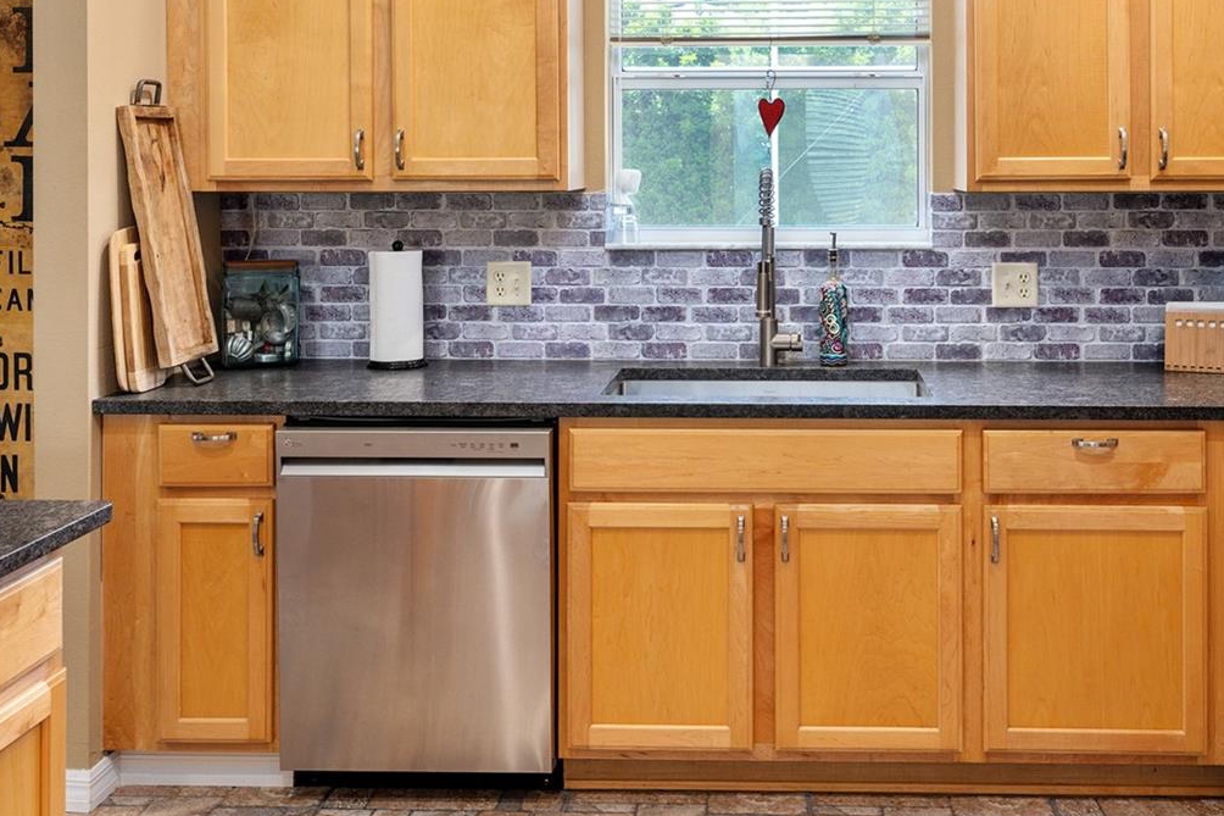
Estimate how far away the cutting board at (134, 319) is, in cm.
307.0
